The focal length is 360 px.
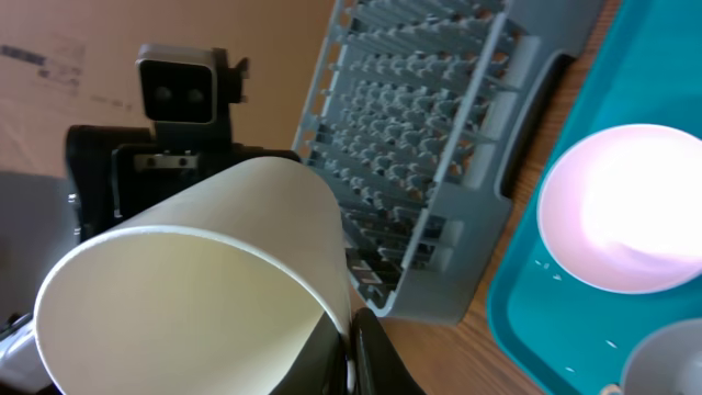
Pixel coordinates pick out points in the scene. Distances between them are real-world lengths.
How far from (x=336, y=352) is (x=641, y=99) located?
13.84 inches

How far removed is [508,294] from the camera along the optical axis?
0.363 meters

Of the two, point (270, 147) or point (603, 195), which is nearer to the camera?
point (603, 195)

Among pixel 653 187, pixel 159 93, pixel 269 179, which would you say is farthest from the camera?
pixel 653 187

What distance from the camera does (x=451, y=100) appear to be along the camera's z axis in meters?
0.484

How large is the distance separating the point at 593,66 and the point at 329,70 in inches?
20.93

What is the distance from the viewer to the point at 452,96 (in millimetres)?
484

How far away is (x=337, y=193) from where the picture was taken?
26.38 inches

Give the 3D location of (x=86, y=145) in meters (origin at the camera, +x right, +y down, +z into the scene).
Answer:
(-0.151, -0.029, 0.203)

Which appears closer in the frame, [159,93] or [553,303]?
[159,93]

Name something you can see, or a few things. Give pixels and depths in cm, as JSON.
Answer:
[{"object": "cup wall", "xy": [197, 286], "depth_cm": 12.2}]

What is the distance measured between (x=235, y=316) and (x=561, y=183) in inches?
11.23

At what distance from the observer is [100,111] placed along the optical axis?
2.482 ft

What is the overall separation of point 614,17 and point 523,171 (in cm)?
16.1

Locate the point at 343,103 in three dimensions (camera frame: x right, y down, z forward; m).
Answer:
(-0.009, -0.195, 0.753)

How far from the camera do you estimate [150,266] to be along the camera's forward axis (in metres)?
0.107

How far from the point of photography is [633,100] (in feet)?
0.979

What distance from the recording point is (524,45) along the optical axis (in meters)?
0.334
